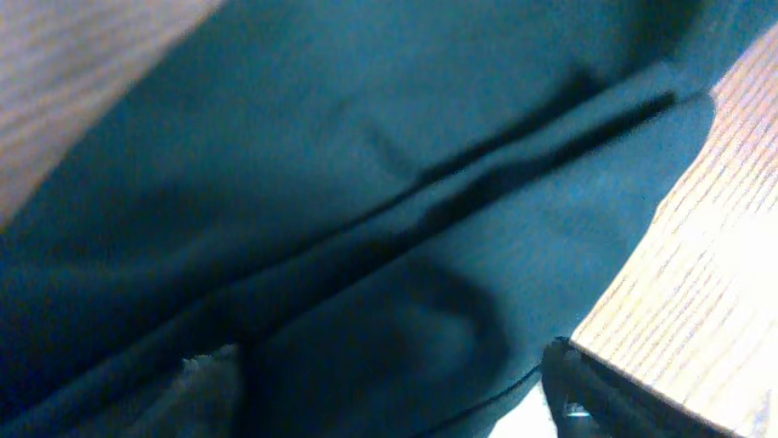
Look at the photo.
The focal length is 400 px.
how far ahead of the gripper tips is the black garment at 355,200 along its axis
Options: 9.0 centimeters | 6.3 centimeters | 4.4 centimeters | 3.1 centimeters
6.3 centimeters

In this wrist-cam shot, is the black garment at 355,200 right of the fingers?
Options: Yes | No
No

